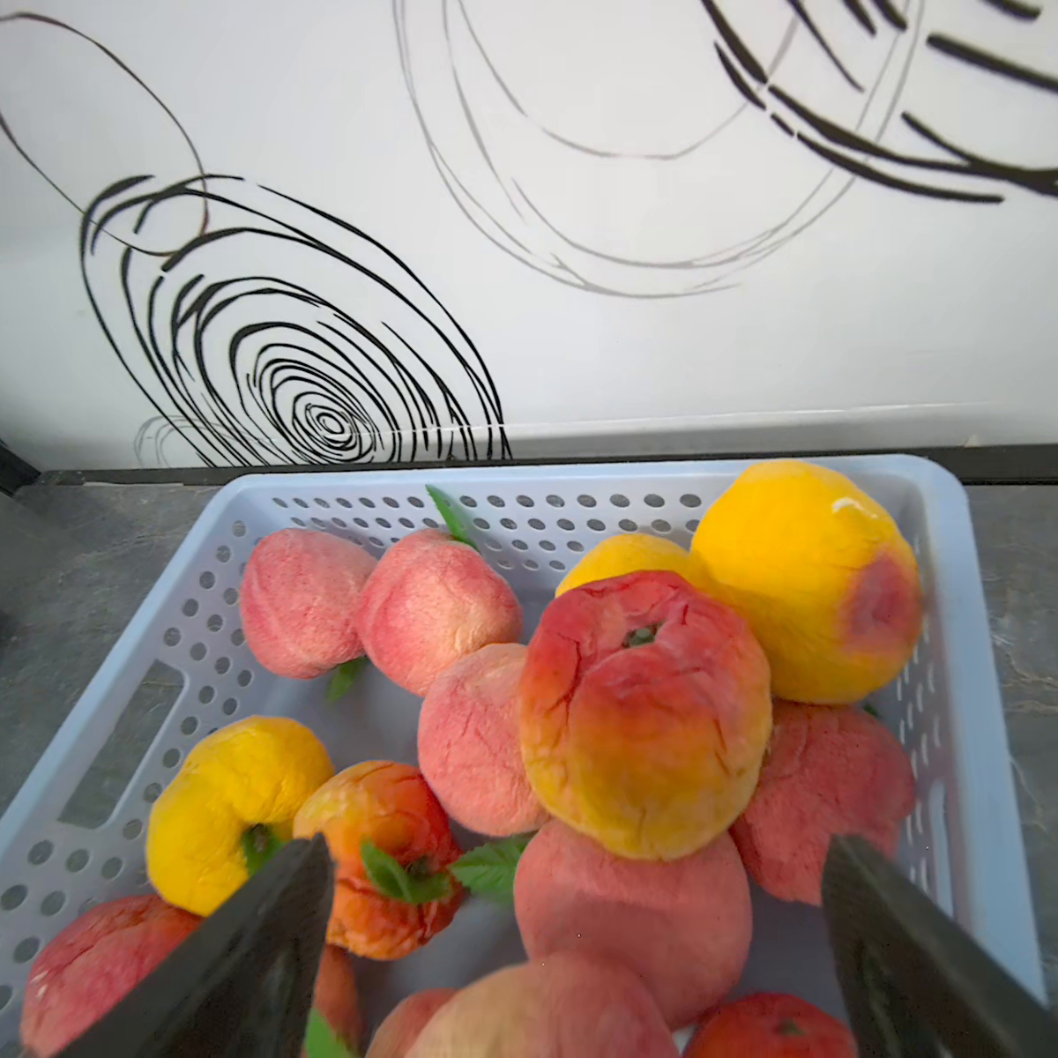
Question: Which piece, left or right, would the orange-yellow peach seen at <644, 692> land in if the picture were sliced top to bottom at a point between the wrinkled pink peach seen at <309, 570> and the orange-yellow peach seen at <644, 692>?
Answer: right

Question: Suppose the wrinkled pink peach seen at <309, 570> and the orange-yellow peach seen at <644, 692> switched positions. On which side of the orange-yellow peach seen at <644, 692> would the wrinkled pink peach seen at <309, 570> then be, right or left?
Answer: right

